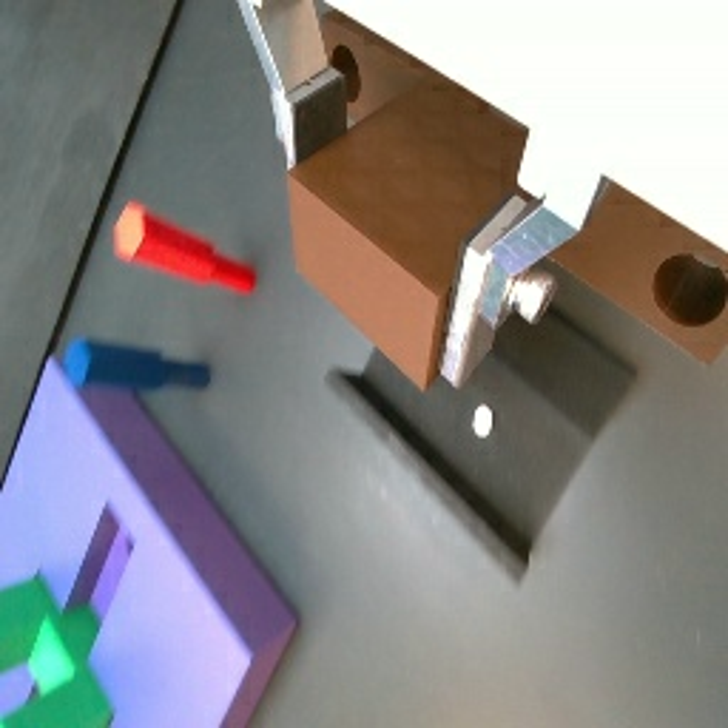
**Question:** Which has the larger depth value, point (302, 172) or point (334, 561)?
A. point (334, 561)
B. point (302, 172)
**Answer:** A.

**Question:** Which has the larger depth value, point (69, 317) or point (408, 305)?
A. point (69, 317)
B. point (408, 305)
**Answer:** A.

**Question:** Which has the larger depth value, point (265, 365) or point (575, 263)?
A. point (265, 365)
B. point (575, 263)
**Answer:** A.

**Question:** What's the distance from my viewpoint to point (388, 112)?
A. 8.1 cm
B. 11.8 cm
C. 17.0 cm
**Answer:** C.

